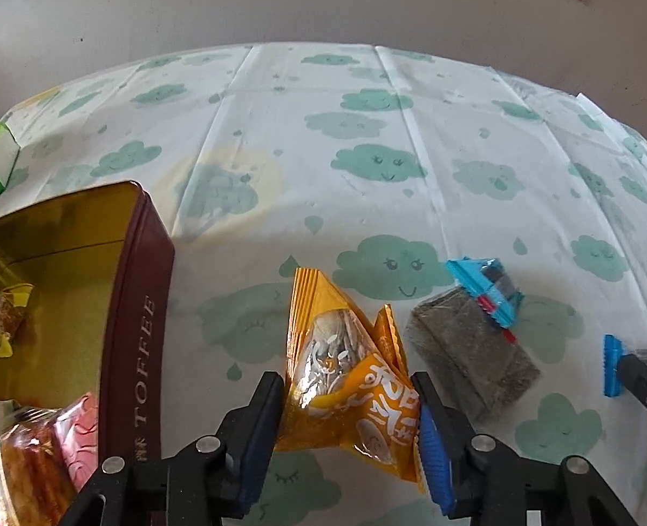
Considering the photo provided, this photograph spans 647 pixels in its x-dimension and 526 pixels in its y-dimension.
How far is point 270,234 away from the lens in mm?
193

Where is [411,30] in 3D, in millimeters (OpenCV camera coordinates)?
(262, -752, 848)

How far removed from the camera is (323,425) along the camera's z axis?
98mm

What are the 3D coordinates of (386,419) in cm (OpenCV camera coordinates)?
(1.9, 4.8, 9.3)

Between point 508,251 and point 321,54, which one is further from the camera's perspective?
point 321,54

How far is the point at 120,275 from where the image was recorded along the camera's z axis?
11.9cm

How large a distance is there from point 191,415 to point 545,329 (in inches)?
7.79

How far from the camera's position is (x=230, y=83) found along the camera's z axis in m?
0.31

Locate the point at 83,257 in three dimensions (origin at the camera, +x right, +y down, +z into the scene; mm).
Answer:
(-160, -8, 180)

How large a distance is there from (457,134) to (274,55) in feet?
0.82

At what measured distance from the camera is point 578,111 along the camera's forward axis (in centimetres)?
36.8

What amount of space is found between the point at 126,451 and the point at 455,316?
0.15 meters

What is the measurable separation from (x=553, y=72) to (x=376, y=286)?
1284 millimetres

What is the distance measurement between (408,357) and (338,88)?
27.0 centimetres

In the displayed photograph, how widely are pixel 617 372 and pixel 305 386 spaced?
191 mm

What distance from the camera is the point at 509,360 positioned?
0.12 metres

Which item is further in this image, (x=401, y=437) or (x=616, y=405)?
(x=616, y=405)

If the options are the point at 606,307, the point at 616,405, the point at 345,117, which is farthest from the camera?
the point at 345,117

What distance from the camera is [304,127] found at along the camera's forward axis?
0.846ft

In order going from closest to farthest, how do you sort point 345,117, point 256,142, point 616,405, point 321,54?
point 616,405, point 256,142, point 345,117, point 321,54

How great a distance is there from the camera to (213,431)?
0.13 metres

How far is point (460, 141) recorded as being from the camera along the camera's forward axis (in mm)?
261

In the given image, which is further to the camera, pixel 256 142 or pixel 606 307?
pixel 256 142
